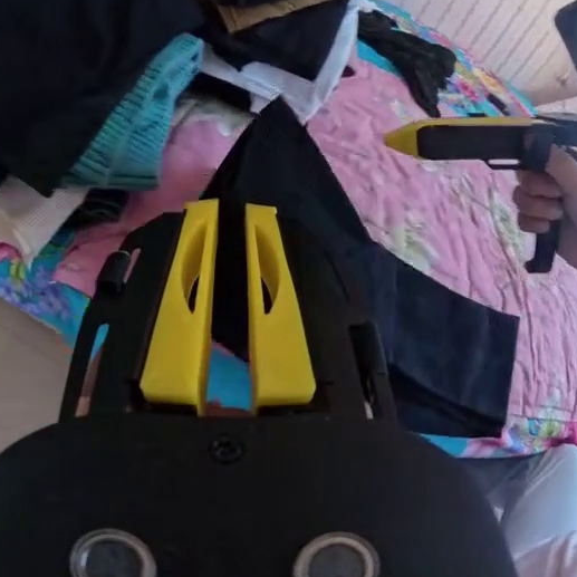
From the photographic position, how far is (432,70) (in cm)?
78.3

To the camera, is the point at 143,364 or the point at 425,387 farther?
the point at 425,387

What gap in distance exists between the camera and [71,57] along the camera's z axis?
157mm

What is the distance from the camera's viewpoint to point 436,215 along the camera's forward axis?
20.80 inches

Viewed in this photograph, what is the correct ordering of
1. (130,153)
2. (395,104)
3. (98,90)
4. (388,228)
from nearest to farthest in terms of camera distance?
(98,90)
(130,153)
(388,228)
(395,104)

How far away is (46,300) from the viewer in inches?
11.41

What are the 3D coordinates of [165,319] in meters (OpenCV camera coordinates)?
(-0.030, 0.009, 0.076)

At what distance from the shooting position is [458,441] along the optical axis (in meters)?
0.447

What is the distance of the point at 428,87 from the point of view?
2.353ft

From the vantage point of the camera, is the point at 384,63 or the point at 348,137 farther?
the point at 384,63

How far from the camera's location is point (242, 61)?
0.316m

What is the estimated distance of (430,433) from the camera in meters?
0.381

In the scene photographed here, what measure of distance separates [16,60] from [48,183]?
10.3 cm

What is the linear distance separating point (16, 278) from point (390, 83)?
0.885m

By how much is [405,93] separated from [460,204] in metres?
0.351

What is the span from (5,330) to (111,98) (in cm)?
74.8

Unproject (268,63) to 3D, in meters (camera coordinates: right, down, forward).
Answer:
(-0.018, -0.278, 0.323)

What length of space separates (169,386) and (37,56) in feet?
0.846

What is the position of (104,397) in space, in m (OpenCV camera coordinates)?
(-0.039, 0.026, 0.061)

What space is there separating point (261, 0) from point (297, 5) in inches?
2.25

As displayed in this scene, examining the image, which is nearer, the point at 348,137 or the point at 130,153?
the point at 130,153

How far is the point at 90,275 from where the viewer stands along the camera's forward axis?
10.86 inches

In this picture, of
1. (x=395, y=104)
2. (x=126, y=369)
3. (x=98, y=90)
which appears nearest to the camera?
(x=126, y=369)
